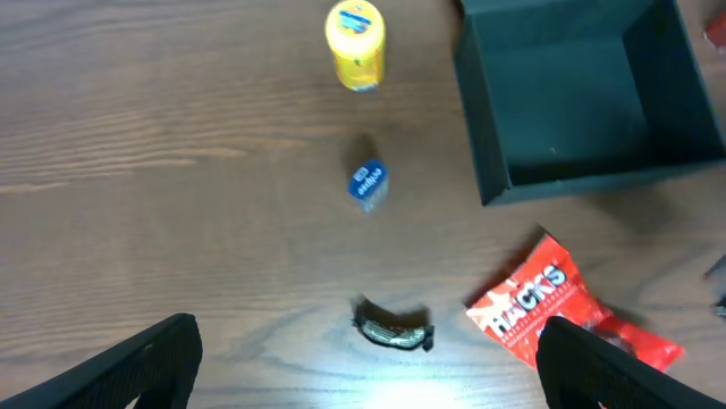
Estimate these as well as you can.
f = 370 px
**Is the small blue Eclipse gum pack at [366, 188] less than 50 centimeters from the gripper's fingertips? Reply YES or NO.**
YES

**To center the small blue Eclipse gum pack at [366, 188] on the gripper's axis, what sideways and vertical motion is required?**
right 0.2 centimeters and down 6.1 centimeters

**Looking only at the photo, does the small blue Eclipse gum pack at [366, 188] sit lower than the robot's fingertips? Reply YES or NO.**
NO

